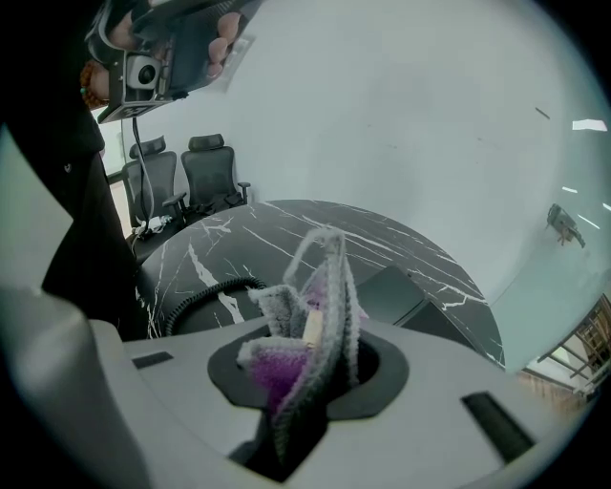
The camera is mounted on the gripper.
> how far is it the spot at column 287, row 132 to the spot at column 412, row 199
(a) 404 mm (b) 1928 mm (c) 185 mm (d) 882 mm
d
> Figure out whether the spot at column 198, row 212 or the spot at column 412, row 199 is nearer the camera.
(a) the spot at column 412, row 199 (b) the spot at column 198, row 212
a
> What's the distance to the spot at column 287, row 132 from the camera position?
(a) 2668 mm (b) 4742 mm (c) 1501 mm (d) 845 mm
d
> For this image, determine the depth of the spot at column 213, row 176.
(a) 630 mm (b) 321 mm (c) 1233 mm (d) 164 mm
c
> Quick one: depth of the spot at column 422, row 305?
(a) 403 mm (b) 48 mm (c) 97 mm (d) 198 mm
c
